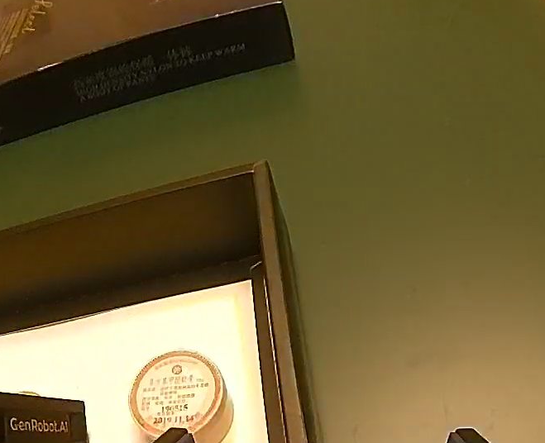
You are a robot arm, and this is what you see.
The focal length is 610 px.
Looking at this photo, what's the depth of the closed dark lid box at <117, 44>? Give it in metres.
0.40

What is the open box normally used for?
It is normally used for holding or storing things.

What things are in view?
There is an open dark box with a white inside base, a round object with a printed top, a black item reading GenRobot.AI, a dark package with printed text, and a green surface.

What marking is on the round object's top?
It has small printed text, including what looks like a date in 2019.

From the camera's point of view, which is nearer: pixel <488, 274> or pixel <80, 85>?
pixel <488, 274>

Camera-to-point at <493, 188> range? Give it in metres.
0.32

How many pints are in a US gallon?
There are 8 US pints in a US gallon.

